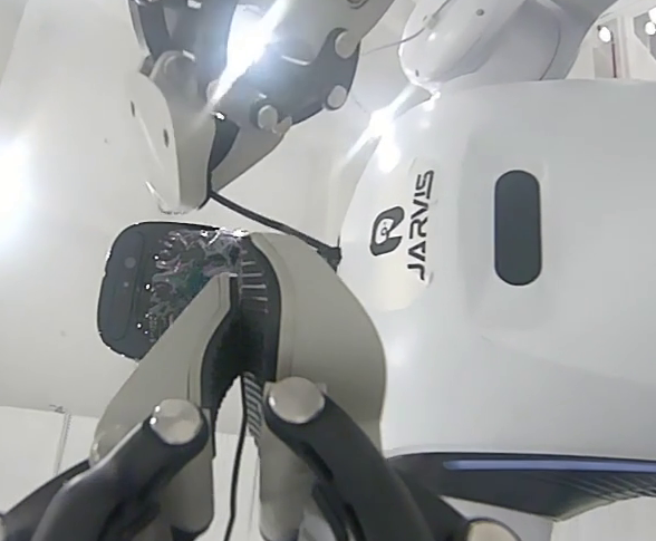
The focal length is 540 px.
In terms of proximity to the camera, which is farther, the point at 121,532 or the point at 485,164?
the point at 485,164

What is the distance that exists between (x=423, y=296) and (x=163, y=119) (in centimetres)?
21.1

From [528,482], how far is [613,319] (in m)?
0.11

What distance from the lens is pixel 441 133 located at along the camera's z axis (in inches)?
14.53

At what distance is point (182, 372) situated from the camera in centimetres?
10.1

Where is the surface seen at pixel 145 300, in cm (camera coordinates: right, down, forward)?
(-16.9, 2.9, 49.9)

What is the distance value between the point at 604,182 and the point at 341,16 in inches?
8.29

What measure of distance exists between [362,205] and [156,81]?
258 millimetres

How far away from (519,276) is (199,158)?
0.700 feet

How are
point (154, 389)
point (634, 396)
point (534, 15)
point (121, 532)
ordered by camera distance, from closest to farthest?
point (121, 532), point (154, 389), point (634, 396), point (534, 15)

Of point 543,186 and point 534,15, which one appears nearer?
point 543,186

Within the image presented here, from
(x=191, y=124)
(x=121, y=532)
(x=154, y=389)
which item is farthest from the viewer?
(x=191, y=124)

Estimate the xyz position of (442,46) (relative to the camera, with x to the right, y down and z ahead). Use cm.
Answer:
(10.1, -19.3, 48.0)

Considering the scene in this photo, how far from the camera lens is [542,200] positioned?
12.99 inches

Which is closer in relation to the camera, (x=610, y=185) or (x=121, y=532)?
(x=121, y=532)

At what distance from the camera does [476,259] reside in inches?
12.86

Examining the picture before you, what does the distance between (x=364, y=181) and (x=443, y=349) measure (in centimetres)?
15.5

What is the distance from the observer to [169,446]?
0.275ft

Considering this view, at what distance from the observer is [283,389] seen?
96 millimetres

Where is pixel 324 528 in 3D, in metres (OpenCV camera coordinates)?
(0.000, 0.042, 0.087)

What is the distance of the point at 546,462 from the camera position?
0.32m

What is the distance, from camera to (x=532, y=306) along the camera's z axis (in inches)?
12.35

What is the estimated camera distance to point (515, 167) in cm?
34.0
